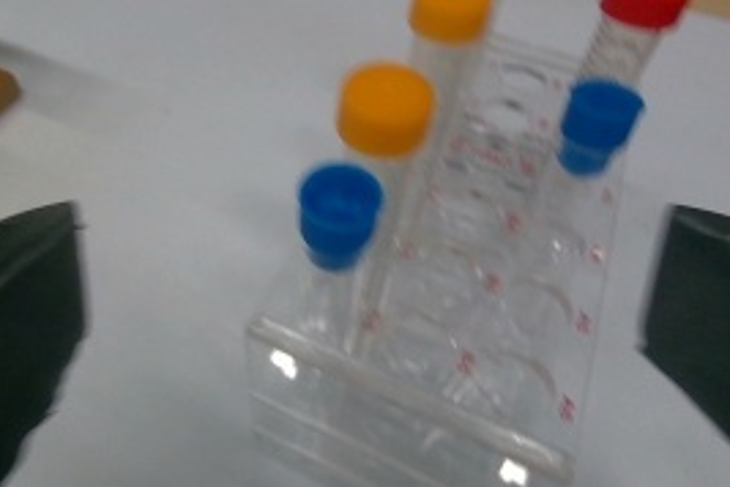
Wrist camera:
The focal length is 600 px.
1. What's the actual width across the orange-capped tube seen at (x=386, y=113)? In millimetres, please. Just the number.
21
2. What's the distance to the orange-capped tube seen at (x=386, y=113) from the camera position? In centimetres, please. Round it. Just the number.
12
